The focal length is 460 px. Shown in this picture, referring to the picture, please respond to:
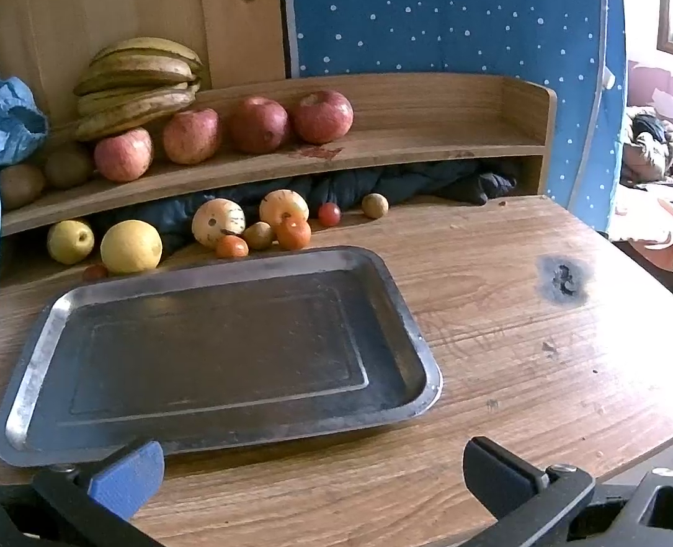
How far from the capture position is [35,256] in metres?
0.471

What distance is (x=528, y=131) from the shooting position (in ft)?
1.801

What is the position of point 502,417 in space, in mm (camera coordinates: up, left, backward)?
(-89, -107, -272)

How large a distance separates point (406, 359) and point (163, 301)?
213 mm

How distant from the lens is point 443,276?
407 millimetres

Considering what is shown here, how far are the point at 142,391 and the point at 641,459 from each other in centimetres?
34.2

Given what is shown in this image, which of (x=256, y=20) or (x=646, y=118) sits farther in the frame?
(x=646, y=118)

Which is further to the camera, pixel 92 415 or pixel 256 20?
pixel 256 20

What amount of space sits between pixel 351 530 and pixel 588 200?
646mm

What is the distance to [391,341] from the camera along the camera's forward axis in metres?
0.334

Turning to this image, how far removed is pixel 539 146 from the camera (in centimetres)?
52.3

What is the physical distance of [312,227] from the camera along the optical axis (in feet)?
1.610

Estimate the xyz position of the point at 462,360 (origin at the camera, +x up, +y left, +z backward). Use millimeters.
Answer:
(-60, -90, -317)

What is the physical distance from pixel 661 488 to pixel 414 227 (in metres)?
0.424

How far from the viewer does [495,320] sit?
0.353 meters

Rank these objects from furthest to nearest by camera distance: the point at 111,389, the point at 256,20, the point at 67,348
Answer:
the point at 256,20 > the point at 67,348 > the point at 111,389

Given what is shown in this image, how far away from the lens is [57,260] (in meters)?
0.435

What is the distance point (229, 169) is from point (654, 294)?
0.444 meters

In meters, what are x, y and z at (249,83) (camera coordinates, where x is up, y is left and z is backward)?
(0.230, 0.100, -0.518)

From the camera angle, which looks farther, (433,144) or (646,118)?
(646,118)

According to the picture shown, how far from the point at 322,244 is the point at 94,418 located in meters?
0.273

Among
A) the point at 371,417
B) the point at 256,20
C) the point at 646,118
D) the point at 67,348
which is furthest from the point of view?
the point at 646,118

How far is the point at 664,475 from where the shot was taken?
0.242 feet
